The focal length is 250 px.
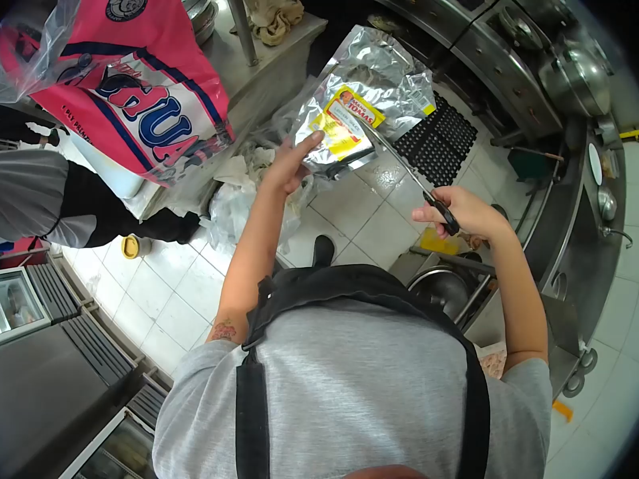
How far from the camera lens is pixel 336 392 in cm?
16.5

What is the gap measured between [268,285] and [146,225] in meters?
0.873

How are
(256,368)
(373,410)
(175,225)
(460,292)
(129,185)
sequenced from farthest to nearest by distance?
(175,225) > (460,292) > (129,185) > (256,368) > (373,410)

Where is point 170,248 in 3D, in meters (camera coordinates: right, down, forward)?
(-0.885, 0.049, 1.278)

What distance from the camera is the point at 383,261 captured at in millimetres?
1322

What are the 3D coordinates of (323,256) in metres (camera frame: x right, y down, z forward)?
(0.020, 0.091, 1.307)

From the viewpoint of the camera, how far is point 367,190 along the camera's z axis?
1339 mm

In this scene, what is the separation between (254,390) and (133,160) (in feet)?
0.998

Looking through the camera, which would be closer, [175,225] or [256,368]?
[256,368]

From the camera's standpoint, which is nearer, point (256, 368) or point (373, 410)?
point (373, 410)

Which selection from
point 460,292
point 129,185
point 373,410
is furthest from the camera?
point 460,292

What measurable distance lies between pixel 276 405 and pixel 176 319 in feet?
4.746

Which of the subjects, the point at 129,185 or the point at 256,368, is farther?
the point at 129,185

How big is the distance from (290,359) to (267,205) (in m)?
0.265

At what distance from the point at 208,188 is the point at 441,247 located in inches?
46.54

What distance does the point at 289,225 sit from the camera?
723mm

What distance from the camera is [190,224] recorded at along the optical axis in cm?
121.0

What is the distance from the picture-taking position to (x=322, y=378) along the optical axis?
0.176 m

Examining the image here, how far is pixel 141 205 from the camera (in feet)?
1.494

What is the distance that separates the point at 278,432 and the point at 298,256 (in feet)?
3.795

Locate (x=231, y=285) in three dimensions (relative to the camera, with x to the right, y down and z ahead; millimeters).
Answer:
(-138, 71, 365)

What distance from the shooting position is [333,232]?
1326mm

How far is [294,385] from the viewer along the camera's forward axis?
175mm
